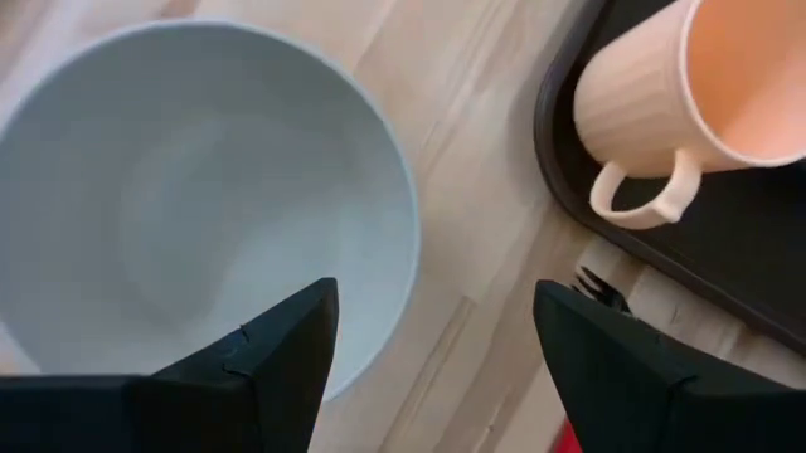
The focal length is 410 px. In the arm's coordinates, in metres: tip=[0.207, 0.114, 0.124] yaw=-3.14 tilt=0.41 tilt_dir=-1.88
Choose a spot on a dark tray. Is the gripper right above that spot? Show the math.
Dark tray: pixel (732, 252)
Going straight down, the gripper lands at: (408, 280)
Gap right in the picture ≈ 0.235 m
Gap up in the picture ≈ 0.010 m
Picture right, in the arm's axes = (cos(yaw), sin(yaw)) = (cos(-3.14), sin(-3.14)) = (-1.000, -0.002)
Picture up, in the arm's axes = (-sin(yaw), cos(yaw)) = (0.002, -1.000)
Move = gap right × picture right + gap up × picture up = 0.235 × (-1.000, -0.002) + 0.010 × (0.002, -1.000) = (-0.235, -0.010) m
Goal = tip + move = (0.207, 0.114) + (-0.235, -0.010) = (-0.028, 0.104) m
Length of the move = √((-0.235)² + (-0.010)²) = 0.235 m
Lined up (within 0.02 m)? 0.235 ≥ 0.02, so no
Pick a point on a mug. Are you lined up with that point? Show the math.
Mug: pixel (689, 100)
Going straight down, the gripper lands at: (408, 280)
Gap right in the picture ≈ 0.112 m
Gap up in the picture ≈ 0.074 m
Picture right, in the arm's axes = (cos(yaw), sin(yaw)) = (cos(-3.14), sin(-3.14)) = (-1.000, -0.002)
Picture up, in the arm's axes = (-sin(yaw), cos(yaw)) = (0.002, -1.000)
Move = gap right × picture right + gap up × picture up = 0.112 × (-1.000, -0.002) + 0.074 × (0.002, -1.000) = (-0.112, -0.074) m
Goal = tip + move = (0.207, 0.114) + (-0.112, -0.074) = (0.095, 0.040) m
Length of the move = √((-0.112)² + (-0.074)²) = 0.134 m
Lined up (within 0.02 m)? 0.134 ≥ 0.02, so no
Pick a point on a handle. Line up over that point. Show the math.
Handle: pixel (661, 212)
Going straight down, the gripper lands at: (408, 280)
Gap right in the picture ≈ 0.112 m
Gap up in the picture ≈ 0.030 m
Picture right, in the arm's axes = (cos(yaw), sin(yaw)) = (cos(-3.14), sin(-3.14)) = (-1.000, -0.002)
Picture up, in the arm's axes = (-sin(yaw), cos(yaw)) = (0.002, -1.000)
Move = gap right × picture right + gap up × picture up = 0.112 × (-1.000, -0.002) + 0.030 × (0.002, -1.000) = (-0.112, -0.030) m
Goal = tip + move = (0.207, 0.114) + (-0.112, -0.030) = (0.095, 0.084) m
Length of the move = √((-0.112)² + (-0.030)²) = 0.116 m
Lined up already (within 0.02 m)? 0.116 ≥ 0.02, so no
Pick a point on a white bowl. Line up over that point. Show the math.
White bowl: pixel (205, 178)
Going straight down, the gripper lands at: (408, 280)
Gap right in the picture ≈ -0.106 m
Gap up in the picture ≈ 0.053 m
Picture right, in the arm's axes = (cos(yaw), sin(yaw)) = (cos(-3.14), sin(-3.14)) = (-1.000, -0.002)
Picture up, in the arm's axes = (-sin(yaw), cos(yaw)) = (0.002, -1.000)
Move = gap right × picture right + gap up × picture up = -0.106 × (-1.000, -0.002) + 0.053 × (0.002, -1.000) = (0.106, -0.053) m
Goal = tip + move = (0.207, 0.114) + (0.106, -0.053) = (0.313, 0.061) m
Length of the move = √(0.106² + (-0.053)²) = 0.119 m
Lined up already (within 0.02 m)? 0.119 ≥ 0.02, so no
